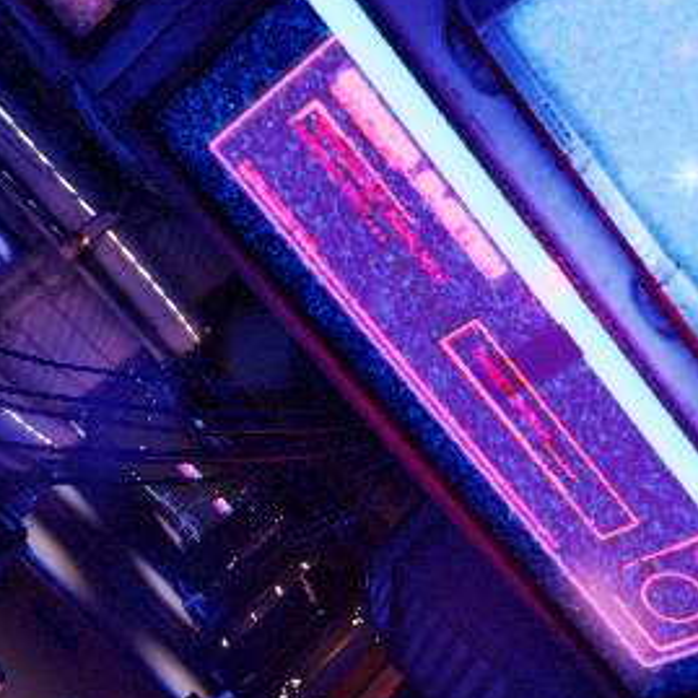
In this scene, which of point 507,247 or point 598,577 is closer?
point 507,247

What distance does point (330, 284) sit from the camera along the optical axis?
4.47 meters

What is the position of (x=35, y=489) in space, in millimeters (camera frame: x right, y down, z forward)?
(-11930, 5235, 34849)

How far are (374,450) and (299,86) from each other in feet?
9.31

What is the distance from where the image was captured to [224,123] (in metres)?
4.20

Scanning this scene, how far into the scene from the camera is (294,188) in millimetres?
4247

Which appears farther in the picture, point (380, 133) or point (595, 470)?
point (595, 470)

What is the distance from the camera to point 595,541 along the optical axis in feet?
15.5

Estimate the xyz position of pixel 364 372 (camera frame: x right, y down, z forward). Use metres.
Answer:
(0.11, 0.11, 4.68)

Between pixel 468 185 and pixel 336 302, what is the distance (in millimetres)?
1023

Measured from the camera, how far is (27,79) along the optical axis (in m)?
22.8

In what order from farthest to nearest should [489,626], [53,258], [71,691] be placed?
[71,691] > [53,258] > [489,626]

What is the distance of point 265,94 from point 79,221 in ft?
63.1

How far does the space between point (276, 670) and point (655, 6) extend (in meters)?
38.2

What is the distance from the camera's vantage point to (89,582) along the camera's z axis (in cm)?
3619

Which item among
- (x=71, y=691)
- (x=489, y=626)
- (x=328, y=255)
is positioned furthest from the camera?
(x=71, y=691)

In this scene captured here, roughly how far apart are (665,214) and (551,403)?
1.22m

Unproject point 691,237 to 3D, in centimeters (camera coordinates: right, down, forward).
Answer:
(161, -53, 367)

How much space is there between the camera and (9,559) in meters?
26.6

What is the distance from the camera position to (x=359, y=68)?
3.81 meters

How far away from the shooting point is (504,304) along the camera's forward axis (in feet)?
13.7

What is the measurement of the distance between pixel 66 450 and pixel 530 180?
3.24m

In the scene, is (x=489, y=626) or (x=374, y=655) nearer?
(x=489, y=626)
